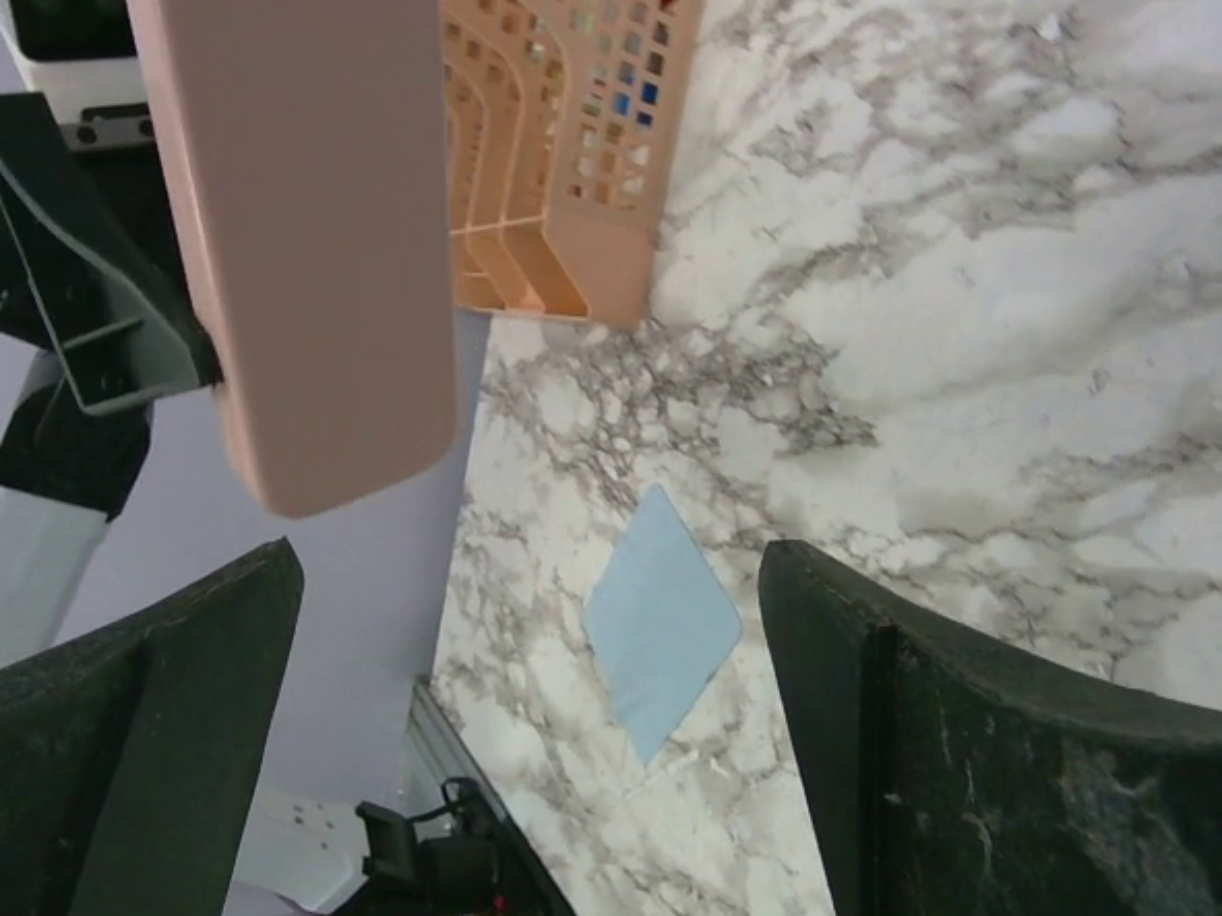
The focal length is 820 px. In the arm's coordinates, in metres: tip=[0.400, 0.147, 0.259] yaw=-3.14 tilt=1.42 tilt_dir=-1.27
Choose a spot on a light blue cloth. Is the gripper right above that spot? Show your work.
Light blue cloth: at (658, 619)
Going straight down, the gripper lands at: (1214, 628)
Gap right in the picture ≈ -0.313 m
Gap up in the picture ≈ 0.049 m
Picture right, in the arm's axes = (cos(yaw), sin(yaw)) = (cos(-3.14), sin(-3.14)) = (-1.000, -0.002)
Picture up, in the arm's axes = (-sin(yaw), cos(yaw)) = (0.002, -1.000)
Move = gap right · picture right + gap up · picture up = -0.313 · (-1.000, -0.002) + 0.049 · (0.002, -1.000) = (0.313, -0.048) m
Target = tip + move = (0.400, 0.147) + (0.313, -0.048) = (0.713, 0.099) m
Distance to move = √(0.313² + (-0.048)²) = 0.317 m
Lined up (within 0.02 m)? 0.317 ≥ 0.02, so no
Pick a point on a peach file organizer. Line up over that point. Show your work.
Peach file organizer: at (292, 65)
Going straight down, the gripper lands at: (1214, 628)
Gap right in the picture ≈ -0.028 m
Gap up in the picture ≈ 0.119 m
Picture right, in the arm's axes = (cos(yaw), sin(yaw)) = (cos(-3.14), sin(-3.14)) = (-1.000, -0.002)
Picture up, in the arm's axes = (-sin(yaw), cos(yaw)) = (0.002, -1.000)
Move = gap right · picture right + gap up · picture up = -0.028 · (-1.000, -0.002) + 0.119 · (0.002, -1.000) = (0.028, -0.119) m
Target = tip + move = (0.400, 0.147) + (0.028, -0.119) = (0.428, 0.028) m
Distance to move = √(0.028² + (-0.119)²) = 0.122 m
Lined up already (within 0.02 m)? 0.122 ≥ 0.02, so no
